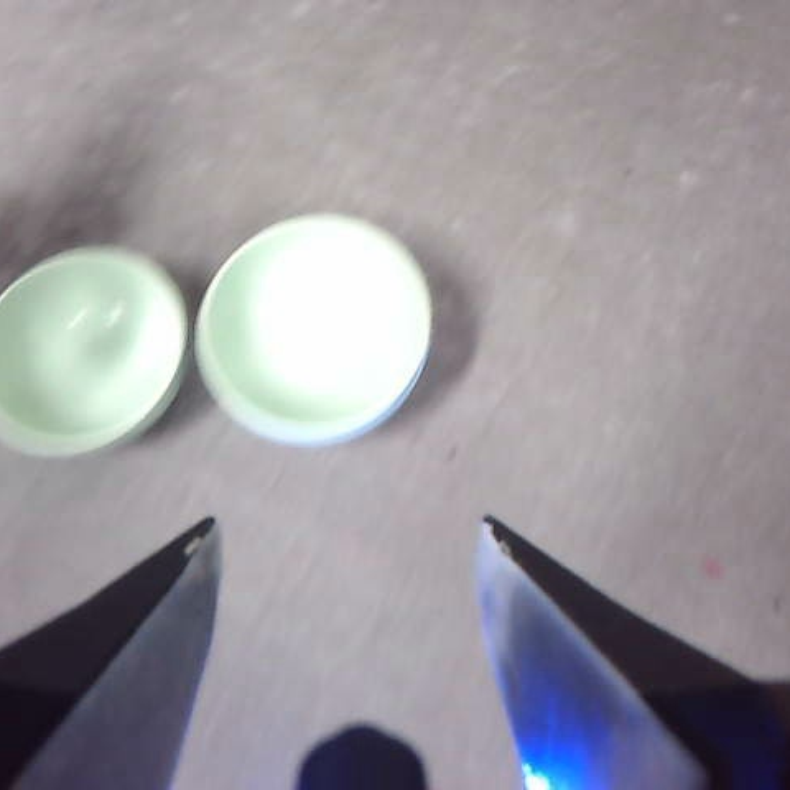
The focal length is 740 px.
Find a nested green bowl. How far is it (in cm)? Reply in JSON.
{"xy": [313, 326], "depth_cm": 50.1}
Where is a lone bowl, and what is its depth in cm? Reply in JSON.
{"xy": [76, 349], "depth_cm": 51.8}
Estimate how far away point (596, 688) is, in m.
0.086
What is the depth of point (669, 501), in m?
0.434
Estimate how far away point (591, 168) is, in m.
0.516
